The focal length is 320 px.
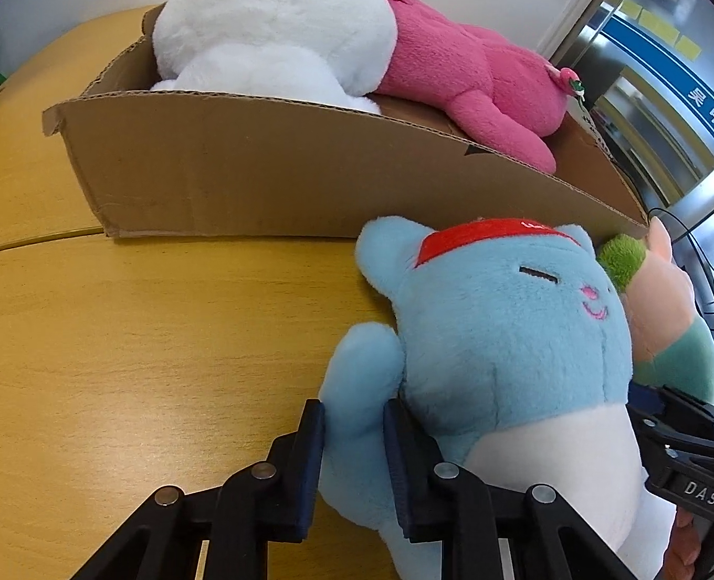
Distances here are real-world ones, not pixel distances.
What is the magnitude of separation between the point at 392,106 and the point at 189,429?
308mm

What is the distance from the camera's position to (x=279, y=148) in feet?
0.370

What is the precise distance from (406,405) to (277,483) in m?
0.053

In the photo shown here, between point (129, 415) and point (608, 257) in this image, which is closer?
point (129, 415)

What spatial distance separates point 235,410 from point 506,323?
4.31 inches

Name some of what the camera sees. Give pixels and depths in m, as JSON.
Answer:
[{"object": "cardboard box", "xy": [277, 172], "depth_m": 0.125}, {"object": "blue bear", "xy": [503, 339], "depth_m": 0.088}]

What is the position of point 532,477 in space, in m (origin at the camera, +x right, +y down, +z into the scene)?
(0.053, 0.054, 0.074)

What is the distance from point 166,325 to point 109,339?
3.1 cm

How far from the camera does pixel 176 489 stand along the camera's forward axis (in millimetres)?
61

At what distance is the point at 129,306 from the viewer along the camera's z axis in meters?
0.128

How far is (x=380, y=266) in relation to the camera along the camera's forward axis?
0.146m

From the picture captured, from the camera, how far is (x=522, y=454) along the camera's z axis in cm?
7.8

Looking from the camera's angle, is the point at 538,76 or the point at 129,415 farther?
the point at 538,76

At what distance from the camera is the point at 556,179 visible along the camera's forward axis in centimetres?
14.3

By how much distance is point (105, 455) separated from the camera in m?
0.092

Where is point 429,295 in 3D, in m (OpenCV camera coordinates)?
(0.026, 0.002, 0.114)

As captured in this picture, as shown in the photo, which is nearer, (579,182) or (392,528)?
(392,528)

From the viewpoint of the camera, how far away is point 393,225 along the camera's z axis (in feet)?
0.501
